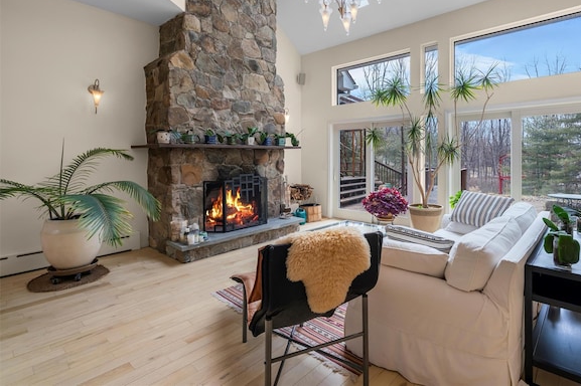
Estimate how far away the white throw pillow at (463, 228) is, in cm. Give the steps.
Endpoints: (448, 222), (476, 229)
Actual size ≈ 34.3 cm
Size in the image = sqrt((476 - 448)^2 + (229 - 222)^2) = 29 px
Focal length ≈ 300 px
Depth = focal length * actual size / size in the image = 300 * 34.3 / 29 = 354.8 cm
